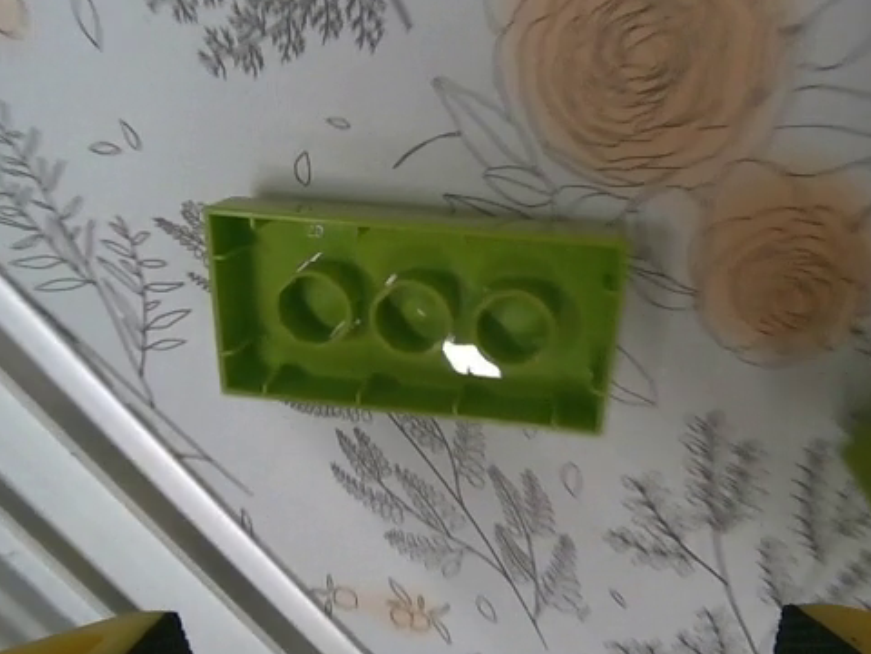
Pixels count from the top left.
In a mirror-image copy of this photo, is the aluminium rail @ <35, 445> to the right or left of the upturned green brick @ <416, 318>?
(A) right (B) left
A
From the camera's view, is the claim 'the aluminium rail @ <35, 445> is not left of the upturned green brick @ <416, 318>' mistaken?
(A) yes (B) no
A
